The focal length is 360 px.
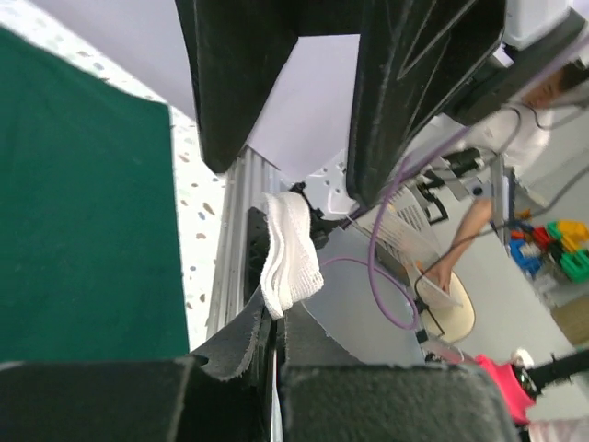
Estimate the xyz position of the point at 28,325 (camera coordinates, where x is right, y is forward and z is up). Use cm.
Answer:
(-22.2, 28.9, -8.3)

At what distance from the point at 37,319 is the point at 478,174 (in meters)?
0.894

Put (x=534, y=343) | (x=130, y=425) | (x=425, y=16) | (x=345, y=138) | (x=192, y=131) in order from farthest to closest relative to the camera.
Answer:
1. (x=534, y=343)
2. (x=345, y=138)
3. (x=192, y=131)
4. (x=425, y=16)
5. (x=130, y=425)

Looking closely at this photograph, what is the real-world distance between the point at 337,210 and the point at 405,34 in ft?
1.235

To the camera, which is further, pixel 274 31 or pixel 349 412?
pixel 274 31

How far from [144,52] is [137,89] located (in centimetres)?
7.9

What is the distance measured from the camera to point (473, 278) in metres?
2.426

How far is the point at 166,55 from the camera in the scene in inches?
25.02

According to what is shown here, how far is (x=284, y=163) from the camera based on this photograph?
0.819 meters

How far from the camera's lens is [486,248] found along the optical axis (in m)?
2.456

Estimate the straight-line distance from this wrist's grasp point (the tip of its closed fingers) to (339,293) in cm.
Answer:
56.8

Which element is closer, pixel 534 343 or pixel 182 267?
pixel 182 267

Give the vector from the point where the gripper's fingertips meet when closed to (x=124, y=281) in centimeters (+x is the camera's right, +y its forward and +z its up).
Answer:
(-17.7, 22.7, -3.6)

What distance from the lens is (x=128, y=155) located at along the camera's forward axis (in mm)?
491

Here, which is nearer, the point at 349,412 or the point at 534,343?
the point at 349,412

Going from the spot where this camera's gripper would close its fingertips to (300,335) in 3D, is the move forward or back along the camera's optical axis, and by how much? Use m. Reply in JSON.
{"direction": "back", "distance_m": 0.060}

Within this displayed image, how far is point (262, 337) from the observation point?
90 mm

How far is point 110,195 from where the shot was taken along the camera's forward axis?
42.8cm

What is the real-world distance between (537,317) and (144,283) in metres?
2.477

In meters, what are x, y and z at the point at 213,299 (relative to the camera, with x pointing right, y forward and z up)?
(-0.112, 0.459, -0.097)

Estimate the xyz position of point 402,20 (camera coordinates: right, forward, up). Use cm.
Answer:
(2.5, 8.6, 4.9)

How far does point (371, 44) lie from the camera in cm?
9.0

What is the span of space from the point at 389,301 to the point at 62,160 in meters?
0.703

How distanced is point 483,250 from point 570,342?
0.720 metres

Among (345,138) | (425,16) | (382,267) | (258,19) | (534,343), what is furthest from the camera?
(534,343)

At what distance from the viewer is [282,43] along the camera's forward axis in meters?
0.148

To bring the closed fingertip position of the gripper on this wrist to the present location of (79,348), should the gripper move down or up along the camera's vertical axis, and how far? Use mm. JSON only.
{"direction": "down", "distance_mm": 83}
